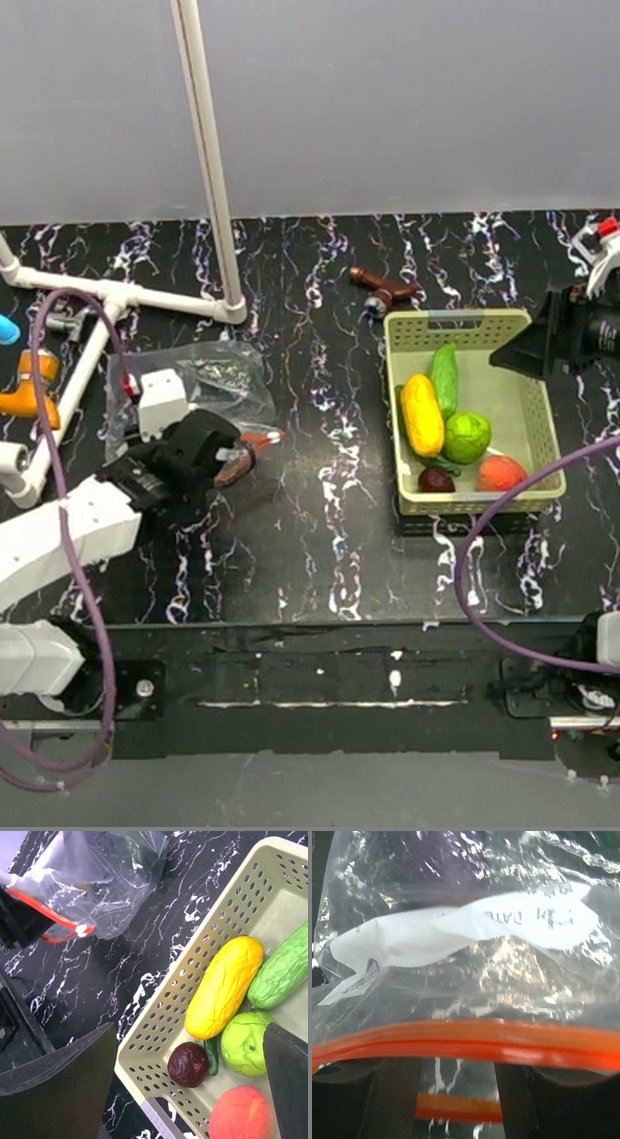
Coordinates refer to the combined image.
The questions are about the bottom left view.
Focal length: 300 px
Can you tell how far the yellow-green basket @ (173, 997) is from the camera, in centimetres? approx. 33.8 centimetres
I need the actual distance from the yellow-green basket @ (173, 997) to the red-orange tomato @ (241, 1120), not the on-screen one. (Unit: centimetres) approx. 14.6 centimetres
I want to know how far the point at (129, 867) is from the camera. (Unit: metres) approx. 0.452 metres
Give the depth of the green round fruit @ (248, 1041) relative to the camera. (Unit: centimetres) approx. 26.8 centimetres
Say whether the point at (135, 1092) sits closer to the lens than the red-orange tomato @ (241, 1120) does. no
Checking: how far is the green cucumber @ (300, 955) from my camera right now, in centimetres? approx. 27.4 centimetres
